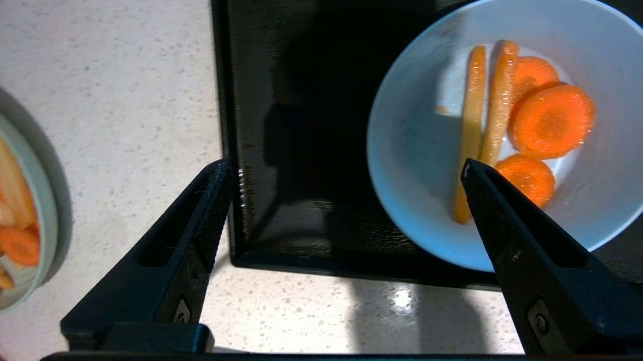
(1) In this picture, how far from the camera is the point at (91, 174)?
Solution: 25.5 cm
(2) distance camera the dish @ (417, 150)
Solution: 19.3 cm
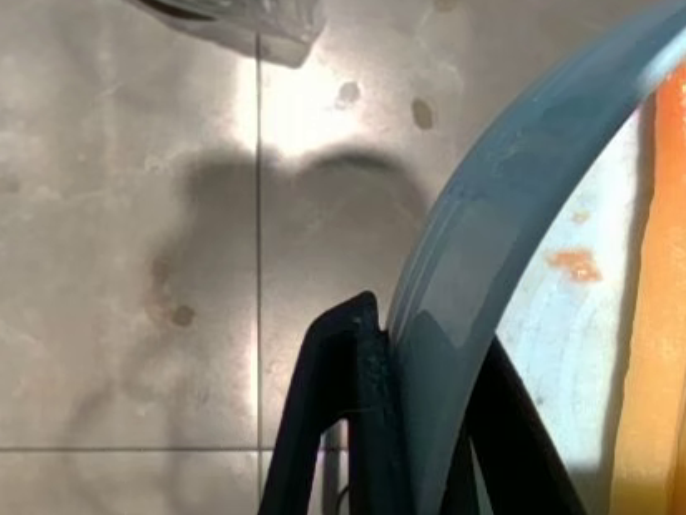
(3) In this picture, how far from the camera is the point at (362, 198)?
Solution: 112.8 cm
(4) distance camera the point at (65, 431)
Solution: 113.4 cm
